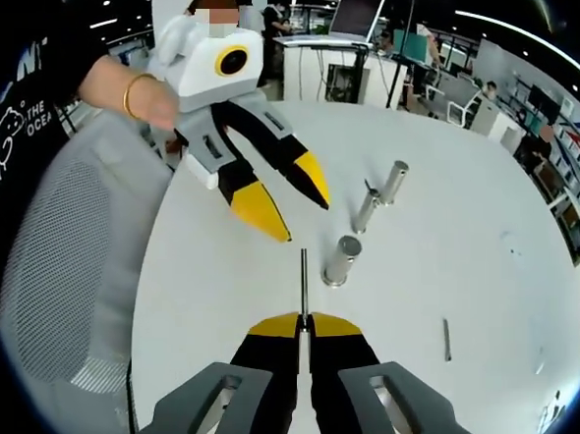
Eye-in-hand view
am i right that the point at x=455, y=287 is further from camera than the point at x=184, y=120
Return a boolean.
True
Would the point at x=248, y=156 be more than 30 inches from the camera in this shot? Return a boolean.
False
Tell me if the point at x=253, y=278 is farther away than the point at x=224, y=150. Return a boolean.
True
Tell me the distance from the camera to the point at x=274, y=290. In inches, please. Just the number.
7.8
